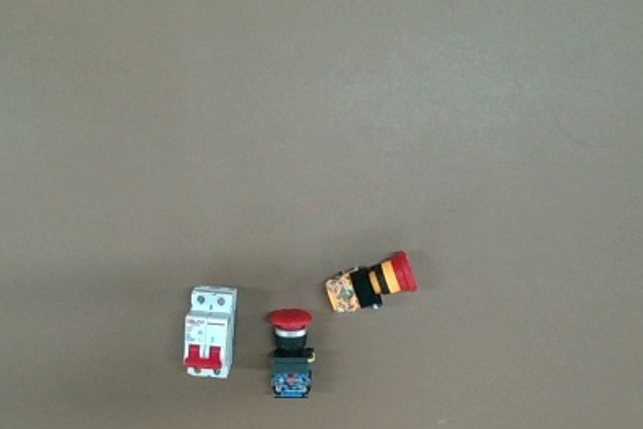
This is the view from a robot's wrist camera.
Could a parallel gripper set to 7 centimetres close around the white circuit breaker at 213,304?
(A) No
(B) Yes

B

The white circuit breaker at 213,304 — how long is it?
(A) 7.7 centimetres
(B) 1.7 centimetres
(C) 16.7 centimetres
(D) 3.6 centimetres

A

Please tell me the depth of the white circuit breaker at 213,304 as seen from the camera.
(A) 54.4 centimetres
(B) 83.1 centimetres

A

